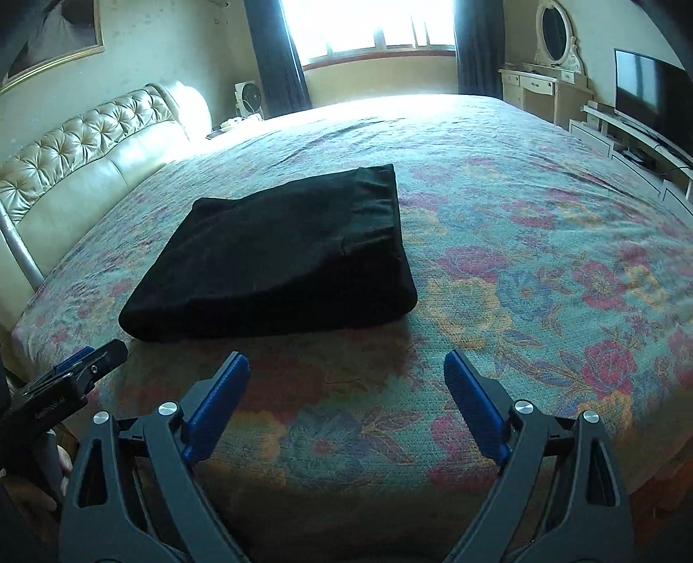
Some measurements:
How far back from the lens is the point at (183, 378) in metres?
Roughly 0.20 metres.
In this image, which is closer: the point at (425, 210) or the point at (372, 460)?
The point at (372, 460).
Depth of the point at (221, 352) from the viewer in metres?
Roughly 0.22 metres.
